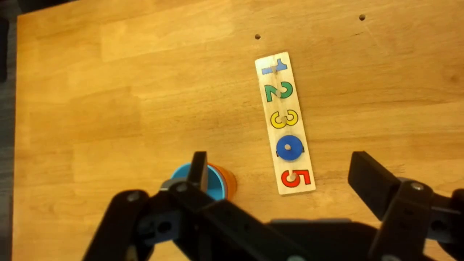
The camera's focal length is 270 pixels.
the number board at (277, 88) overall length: 8 inches
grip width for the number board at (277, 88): 2 inches
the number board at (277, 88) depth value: 16 inches
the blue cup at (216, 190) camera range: 15 inches
